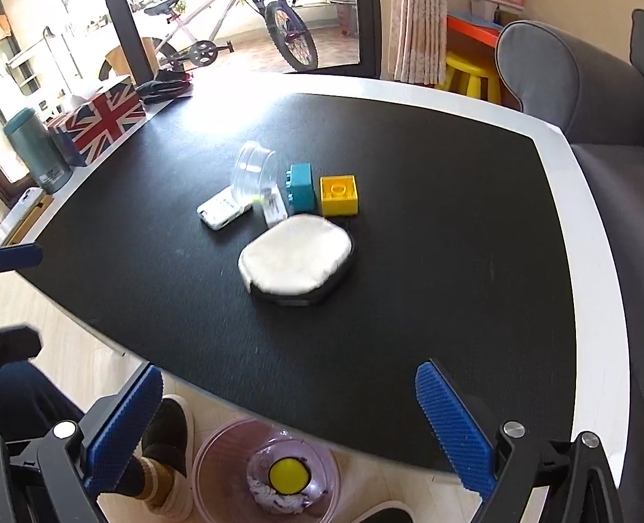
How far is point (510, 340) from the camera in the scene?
0.204 metres

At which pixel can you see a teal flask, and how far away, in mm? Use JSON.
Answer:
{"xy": [37, 148], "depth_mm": 320}

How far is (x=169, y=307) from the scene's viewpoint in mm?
237

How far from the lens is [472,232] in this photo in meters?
0.268

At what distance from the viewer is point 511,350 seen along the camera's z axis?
0.200 meters

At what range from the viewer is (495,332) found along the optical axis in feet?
0.687

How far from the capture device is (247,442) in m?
0.471

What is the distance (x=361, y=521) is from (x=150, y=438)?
452mm

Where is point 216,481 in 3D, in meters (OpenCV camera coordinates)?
(-0.160, 0.355, 0.394)

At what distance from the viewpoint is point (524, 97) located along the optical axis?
475mm

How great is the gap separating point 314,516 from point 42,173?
748mm

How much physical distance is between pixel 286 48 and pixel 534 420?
65.51 inches

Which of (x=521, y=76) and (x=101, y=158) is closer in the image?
(x=101, y=158)

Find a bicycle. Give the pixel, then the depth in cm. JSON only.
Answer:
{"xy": [203, 53], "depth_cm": 127.8}

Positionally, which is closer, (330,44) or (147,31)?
(147,31)

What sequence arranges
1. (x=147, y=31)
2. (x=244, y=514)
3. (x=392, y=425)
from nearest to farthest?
(x=392, y=425)
(x=244, y=514)
(x=147, y=31)

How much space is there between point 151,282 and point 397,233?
22.5 cm

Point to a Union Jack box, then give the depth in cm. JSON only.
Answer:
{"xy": [104, 118], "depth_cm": 40.6}

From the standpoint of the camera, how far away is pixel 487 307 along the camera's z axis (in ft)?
0.729

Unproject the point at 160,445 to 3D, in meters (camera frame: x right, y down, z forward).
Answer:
(-0.307, 0.361, 0.478)
